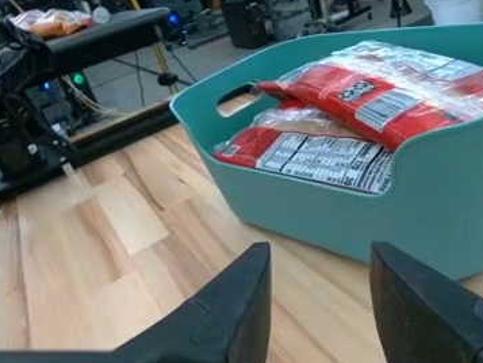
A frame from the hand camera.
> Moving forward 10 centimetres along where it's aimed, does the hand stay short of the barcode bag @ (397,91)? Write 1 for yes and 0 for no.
1
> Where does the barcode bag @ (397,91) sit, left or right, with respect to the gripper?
right
